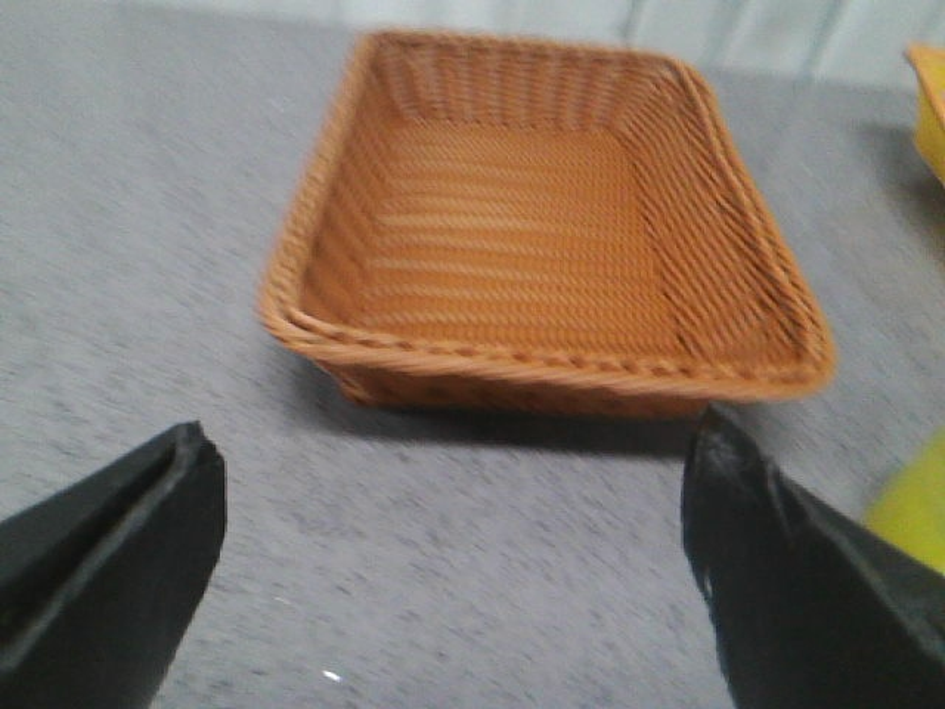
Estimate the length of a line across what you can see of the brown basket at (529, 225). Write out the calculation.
True size: about 24.0 cm
Edges: (289, 213), (779, 235)
Size in the image = sqrt((779 - 289)^2 + (235 - 213)^2) = 490 px
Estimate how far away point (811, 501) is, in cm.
8.2
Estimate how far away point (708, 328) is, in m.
0.367
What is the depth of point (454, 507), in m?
0.302
